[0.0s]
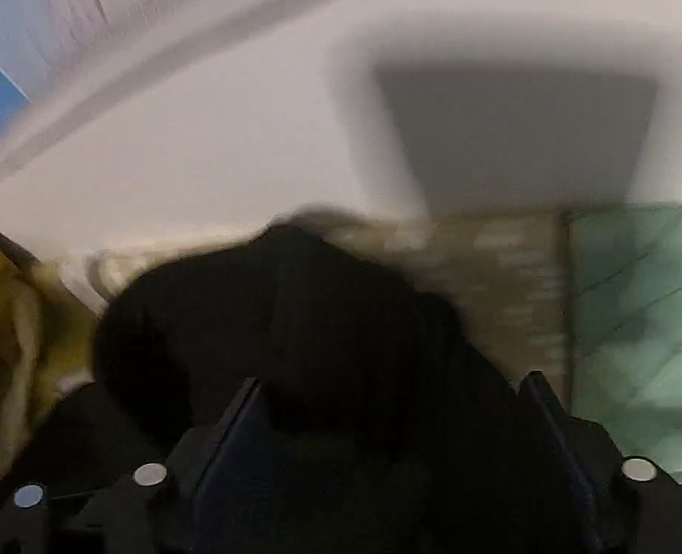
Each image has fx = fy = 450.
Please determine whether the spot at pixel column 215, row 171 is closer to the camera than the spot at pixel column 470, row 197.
no

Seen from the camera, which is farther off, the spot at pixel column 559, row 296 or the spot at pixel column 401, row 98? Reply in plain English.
Of the spot at pixel column 559, row 296 and the spot at pixel column 401, row 98, the one farther from the camera is the spot at pixel column 559, row 296.

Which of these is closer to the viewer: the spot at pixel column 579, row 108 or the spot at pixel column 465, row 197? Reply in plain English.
Between the spot at pixel column 465, row 197 and the spot at pixel column 579, row 108, the nearer to the camera turns out to be the spot at pixel column 579, row 108.

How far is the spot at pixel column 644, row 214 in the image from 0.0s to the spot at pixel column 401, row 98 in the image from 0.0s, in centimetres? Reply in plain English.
The distance of the spot at pixel column 644, row 214 in the image from 0.0s from the spot at pixel column 401, row 98 in the image from 0.0s is about 8.1 cm.

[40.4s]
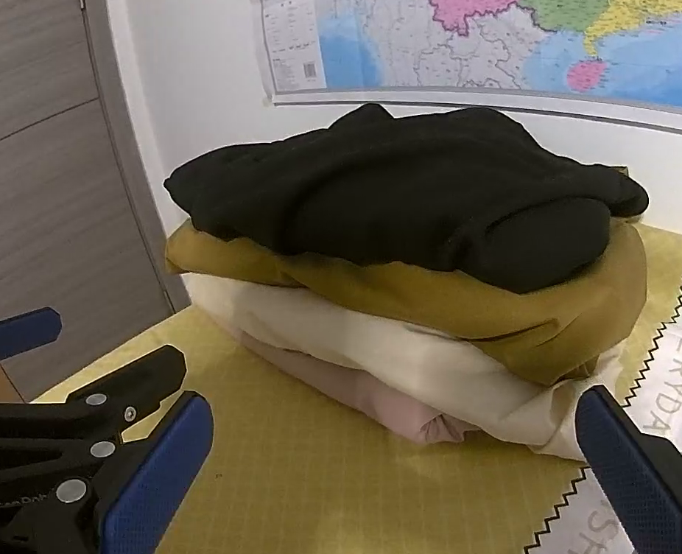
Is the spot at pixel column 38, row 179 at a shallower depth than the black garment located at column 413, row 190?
no

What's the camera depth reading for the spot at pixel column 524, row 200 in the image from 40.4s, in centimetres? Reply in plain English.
The spot at pixel column 524, row 200 in the image from 40.4s is at a depth of 20.3 cm.

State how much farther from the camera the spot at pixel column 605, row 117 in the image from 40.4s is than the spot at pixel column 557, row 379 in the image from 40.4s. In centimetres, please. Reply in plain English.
With the spot at pixel column 557, row 379 in the image from 40.4s set to zero depth, the spot at pixel column 605, row 117 in the image from 40.4s sits at 10.5 cm.

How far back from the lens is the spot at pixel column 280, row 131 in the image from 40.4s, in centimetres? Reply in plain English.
The camera sees the spot at pixel column 280, row 131 in the image from 40.4s at a depth of 67.8 cm.

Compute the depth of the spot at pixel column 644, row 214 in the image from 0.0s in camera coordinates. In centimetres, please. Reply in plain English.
Along the camera's viewing axis, the spot at pixel column 644, row 214 in the image from 0.0s is 11.4 cm out.

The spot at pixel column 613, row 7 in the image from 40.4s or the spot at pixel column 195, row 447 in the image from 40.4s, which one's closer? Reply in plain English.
Between the spot at pixel column 195, row 447 in the image from 40.4s and the spot at pixel column 613, row 7 in the image from 40.4s, the one closer to the camera is the spot at pixel column 195, row 447 in the image from 40.4s.

